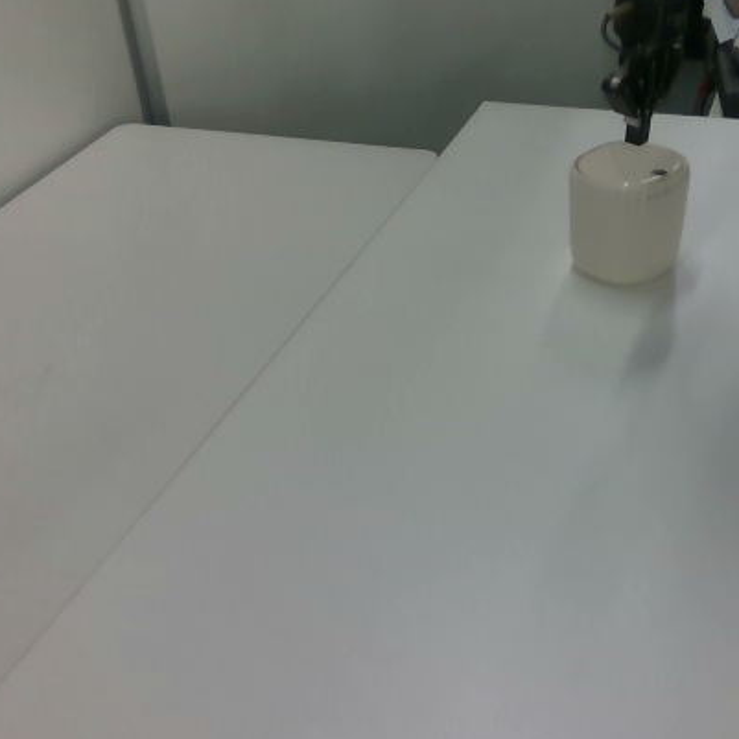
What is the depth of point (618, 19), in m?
1.149
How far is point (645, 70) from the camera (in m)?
1.177
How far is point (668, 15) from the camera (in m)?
1.123
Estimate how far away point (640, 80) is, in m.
1.180
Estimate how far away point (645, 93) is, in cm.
119.4
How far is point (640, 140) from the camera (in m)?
1.243
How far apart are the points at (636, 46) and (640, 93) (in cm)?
6.2
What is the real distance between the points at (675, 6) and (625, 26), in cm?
5.3
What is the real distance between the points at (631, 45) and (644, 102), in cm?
7.4
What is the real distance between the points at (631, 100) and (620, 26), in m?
0.075
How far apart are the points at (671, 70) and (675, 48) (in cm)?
2.4
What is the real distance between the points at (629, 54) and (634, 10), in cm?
4.5
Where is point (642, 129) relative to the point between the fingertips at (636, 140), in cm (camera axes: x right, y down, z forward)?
0.1, -0.7, -2.4
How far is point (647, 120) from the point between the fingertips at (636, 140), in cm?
2.8
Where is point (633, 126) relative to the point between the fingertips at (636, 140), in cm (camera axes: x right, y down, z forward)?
-0.9, -1.0, -2.7
